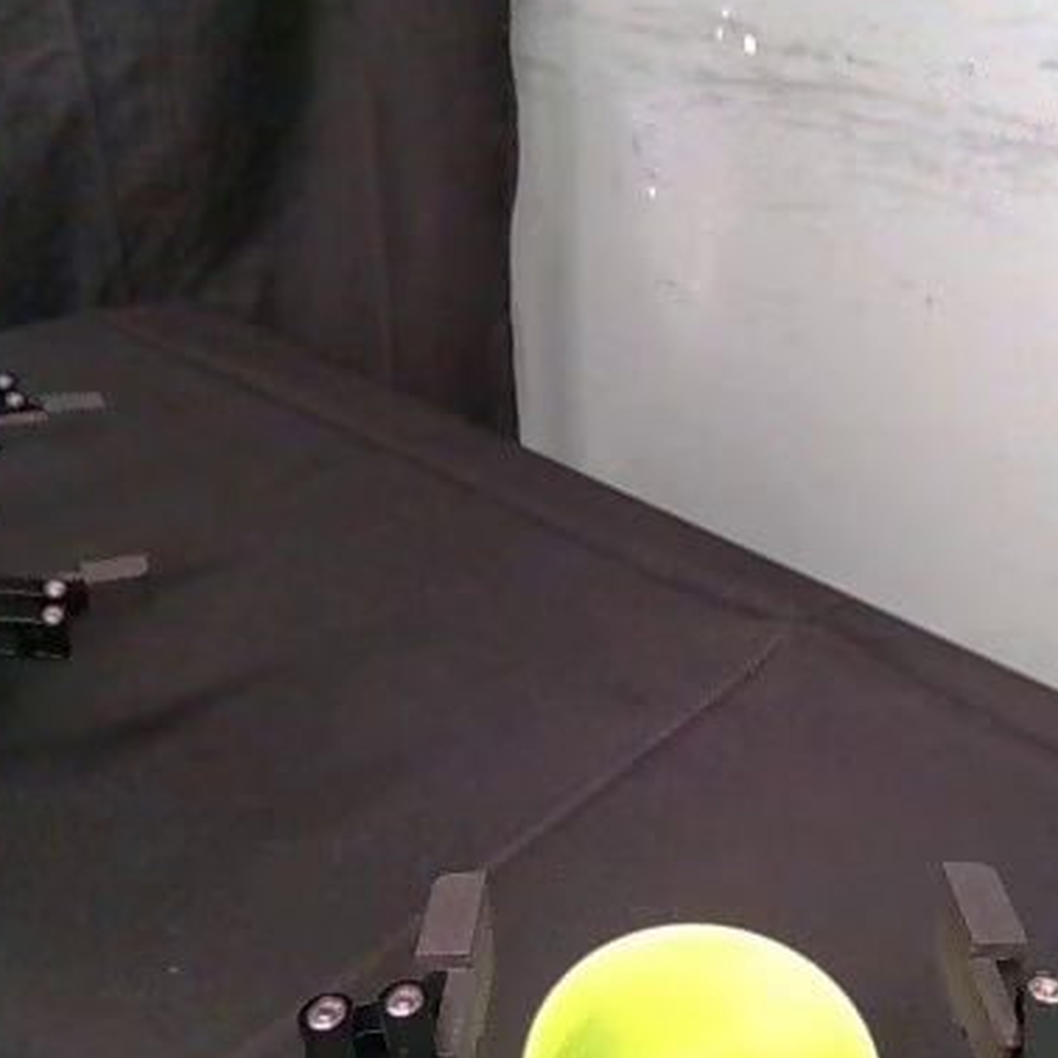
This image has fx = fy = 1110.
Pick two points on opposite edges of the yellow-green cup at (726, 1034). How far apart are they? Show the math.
Actual span ≈ 6.2 cm
Opposite edges: (524, 1048), (865, 1025)
Span in the image = √((865 - 524)² + (1048 - 1025)²) = 342 px
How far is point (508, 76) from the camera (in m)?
0.76
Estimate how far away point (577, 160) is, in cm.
87.0
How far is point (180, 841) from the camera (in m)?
0.36
